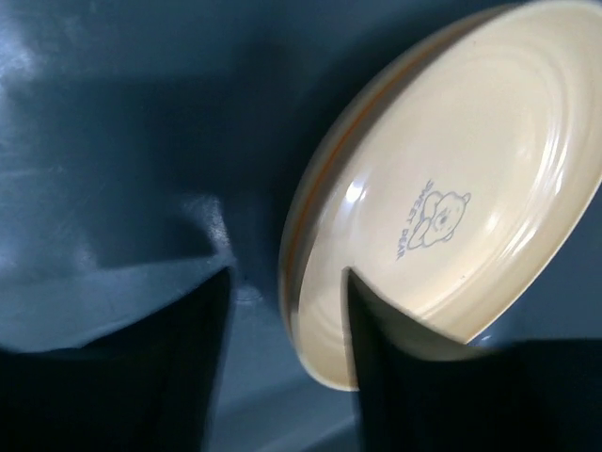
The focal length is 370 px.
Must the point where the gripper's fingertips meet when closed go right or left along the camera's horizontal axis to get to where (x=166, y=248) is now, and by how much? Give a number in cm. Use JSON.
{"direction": "left", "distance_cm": 4.7}

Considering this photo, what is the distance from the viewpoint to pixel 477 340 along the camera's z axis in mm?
316

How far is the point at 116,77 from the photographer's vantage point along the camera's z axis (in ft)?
0.357

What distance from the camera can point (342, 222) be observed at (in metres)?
0.162

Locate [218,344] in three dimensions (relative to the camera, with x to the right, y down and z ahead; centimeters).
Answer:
(-2.7, 3.8, 12.1)

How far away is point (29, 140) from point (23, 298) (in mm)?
57

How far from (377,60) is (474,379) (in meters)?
0.133

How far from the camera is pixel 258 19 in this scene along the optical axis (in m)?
0.119

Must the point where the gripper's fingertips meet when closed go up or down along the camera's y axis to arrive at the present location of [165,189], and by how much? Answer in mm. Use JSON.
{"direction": "up", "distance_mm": 31}

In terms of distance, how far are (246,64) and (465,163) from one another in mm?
113

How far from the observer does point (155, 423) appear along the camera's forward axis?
2.79 inches

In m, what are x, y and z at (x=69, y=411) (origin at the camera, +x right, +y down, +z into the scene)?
(-0.032, 0.025, 0.050)

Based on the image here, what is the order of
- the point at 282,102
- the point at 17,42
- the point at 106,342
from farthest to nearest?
the point at 282,102 > the point at 17,42 > the point at 106,342

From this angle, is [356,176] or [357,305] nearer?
[357,305]

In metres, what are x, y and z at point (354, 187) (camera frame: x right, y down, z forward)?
(0.022, -0.017, 0.155)

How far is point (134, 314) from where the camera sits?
15.3cm

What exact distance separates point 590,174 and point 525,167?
35 mm

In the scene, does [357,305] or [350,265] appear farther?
[350,265]

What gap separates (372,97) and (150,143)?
76mm

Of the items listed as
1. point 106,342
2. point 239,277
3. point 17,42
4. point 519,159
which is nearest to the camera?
point 106,342

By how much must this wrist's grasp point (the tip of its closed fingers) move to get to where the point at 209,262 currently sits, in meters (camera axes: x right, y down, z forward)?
(-0.033, -0.003, 0.007)

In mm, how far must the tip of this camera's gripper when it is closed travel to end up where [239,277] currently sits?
29

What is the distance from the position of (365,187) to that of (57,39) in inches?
4.53

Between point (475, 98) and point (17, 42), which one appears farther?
point (475, 98)

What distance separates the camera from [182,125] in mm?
124

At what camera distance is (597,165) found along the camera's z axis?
191 millimetres

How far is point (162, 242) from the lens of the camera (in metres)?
0.142
